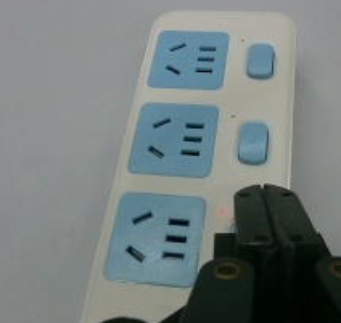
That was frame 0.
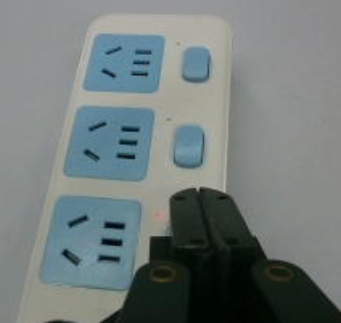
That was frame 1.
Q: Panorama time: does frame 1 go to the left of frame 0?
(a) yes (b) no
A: b
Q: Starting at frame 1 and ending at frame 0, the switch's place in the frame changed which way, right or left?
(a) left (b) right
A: b
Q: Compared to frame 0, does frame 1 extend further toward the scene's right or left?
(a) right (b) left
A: a
